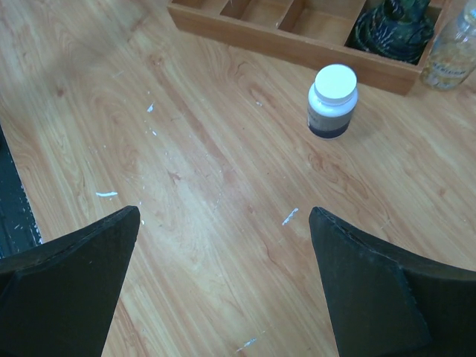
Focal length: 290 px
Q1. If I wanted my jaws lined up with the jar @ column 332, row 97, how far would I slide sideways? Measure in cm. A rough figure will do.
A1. 10 centimeters right, roughly.

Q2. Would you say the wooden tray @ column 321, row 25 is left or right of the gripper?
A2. Right, that's it.

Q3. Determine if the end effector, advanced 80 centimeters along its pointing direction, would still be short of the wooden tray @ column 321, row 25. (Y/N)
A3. N

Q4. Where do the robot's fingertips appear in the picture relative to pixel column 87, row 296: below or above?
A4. In the picture, the robot's fingertips are above pixel column 87, row 296.

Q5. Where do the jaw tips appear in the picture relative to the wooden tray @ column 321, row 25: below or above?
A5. In the picture, the jaw tips are below the wooden tray @ column 321, row 25.

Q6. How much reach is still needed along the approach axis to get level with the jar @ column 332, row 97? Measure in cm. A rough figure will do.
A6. Approximately 16 centimeters.

